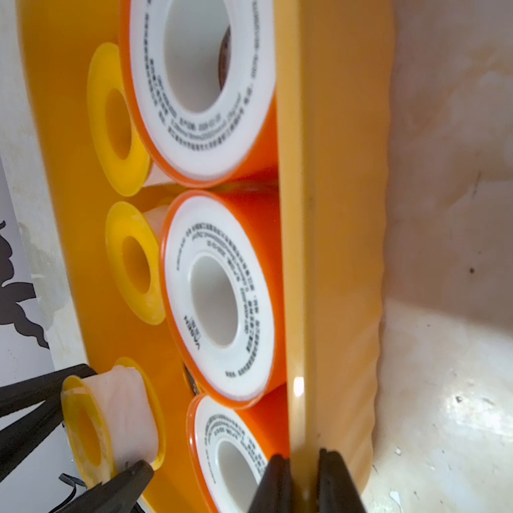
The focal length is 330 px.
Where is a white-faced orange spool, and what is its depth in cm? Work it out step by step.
Pixel: (222, 254)
Opposite edges: (218, 194), (226, 406)
Size in the image = √((226 - 218)² + (406 - 194)²) = 212 px
Physical size ≈ 7.0 cm
Depth = focal length · physical size / size in the image = 330 · 7.0 / 212 = 10.9 cm
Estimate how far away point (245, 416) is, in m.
0.118
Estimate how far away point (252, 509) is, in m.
0.073
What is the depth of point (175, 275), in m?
0.131
